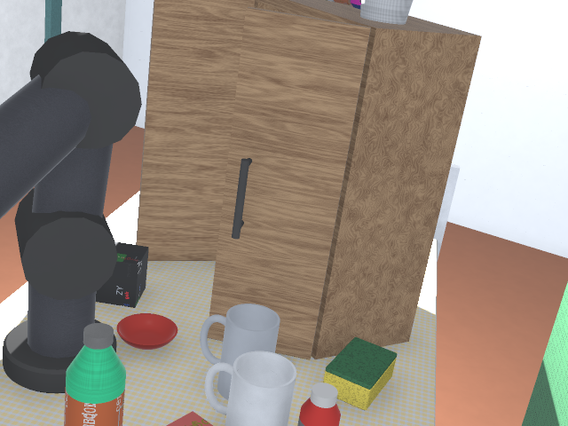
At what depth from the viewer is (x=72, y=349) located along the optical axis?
0.92 metres

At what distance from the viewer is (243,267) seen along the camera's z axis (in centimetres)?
102.3

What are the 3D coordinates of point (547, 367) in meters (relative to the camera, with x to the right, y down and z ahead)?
(0.572, 0.337, 1.583)

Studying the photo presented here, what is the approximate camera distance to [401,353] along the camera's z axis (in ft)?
3.66

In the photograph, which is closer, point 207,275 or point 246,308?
point 246,308

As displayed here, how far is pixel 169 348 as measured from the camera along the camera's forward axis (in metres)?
1.04

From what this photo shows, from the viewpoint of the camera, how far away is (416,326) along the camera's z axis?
1201mm

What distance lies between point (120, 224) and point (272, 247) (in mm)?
501

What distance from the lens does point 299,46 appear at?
904 mm

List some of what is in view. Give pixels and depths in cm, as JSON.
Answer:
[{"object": "sponge", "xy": [360, 372], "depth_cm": 97.8}]

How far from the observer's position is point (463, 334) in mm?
2625

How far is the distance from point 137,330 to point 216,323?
117mm

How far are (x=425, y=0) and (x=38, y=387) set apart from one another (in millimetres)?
2980

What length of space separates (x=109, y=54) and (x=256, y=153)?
0.820ft

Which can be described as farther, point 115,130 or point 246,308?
point 246,308

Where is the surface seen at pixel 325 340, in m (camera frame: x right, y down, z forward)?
(0.060, 0.185, 1.059)

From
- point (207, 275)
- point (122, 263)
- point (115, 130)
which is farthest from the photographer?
point (207, 275)

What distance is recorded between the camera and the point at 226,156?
124.0 centimetres
